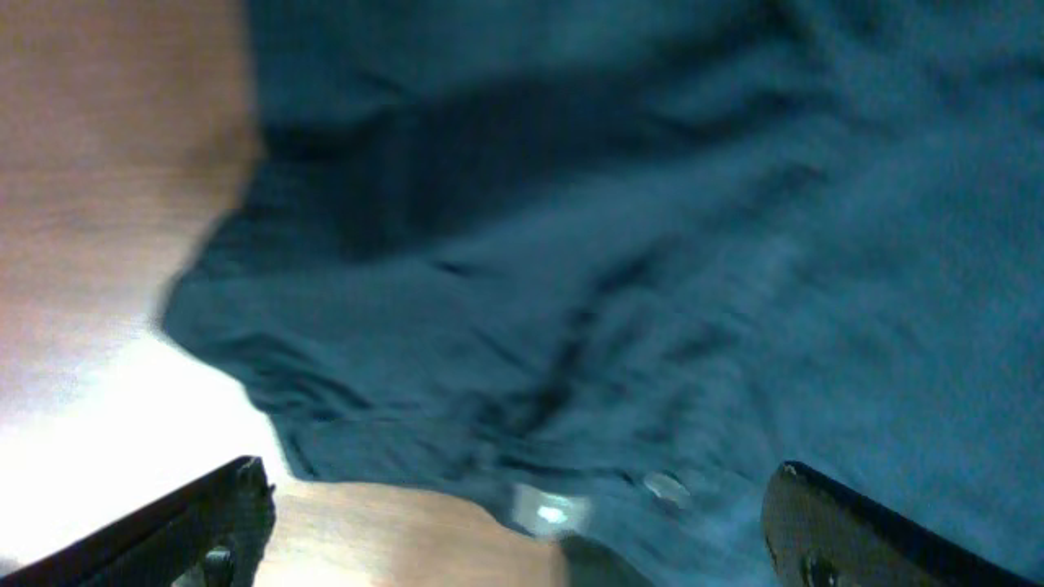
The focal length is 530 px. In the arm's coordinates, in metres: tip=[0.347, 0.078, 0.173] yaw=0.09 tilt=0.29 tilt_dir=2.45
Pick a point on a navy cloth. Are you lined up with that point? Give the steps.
Navy cloth: pixel (628, 245)
Spot straight below the gripper: (593, 283)
Error right in the image ≈ 0.016 m
Error up in the image ≈ 0.021 m
Image right, in the arm's axes = (cos(yaw), sin(yaw)) = (cos(0.09), sin(0.09)) = (0.996, 0.090)
Image up, in the arm's axes = (-sin(yaw), cos(yaw)) = (-0.090, 0.996)
Move = error right * image right + error up * image up = 0.016 * (0.996, 0.090) + 0.021 * (-0.090, 0.996) = (0.014, 0.022) m
Target = tip + move = (0.347, 0.078) + (0.014, 0.022) = (0.361, 0.100) m
Distance to move = sqrt(0.014^2 + 0.022^2) = 0.026 m
Lined up (within 0.02 m)? 0.026 >= 0.02, so no
